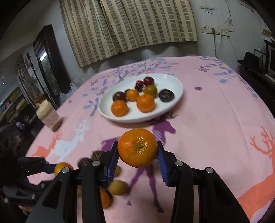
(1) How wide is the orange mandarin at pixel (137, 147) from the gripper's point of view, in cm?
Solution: 4.1 centimeters.
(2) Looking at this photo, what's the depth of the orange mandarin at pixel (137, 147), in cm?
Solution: 9.8 centimeters.
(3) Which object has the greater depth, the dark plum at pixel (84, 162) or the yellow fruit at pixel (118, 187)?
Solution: The dark plum.
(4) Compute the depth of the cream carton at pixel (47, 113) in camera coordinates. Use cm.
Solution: 29.3 centimeters.
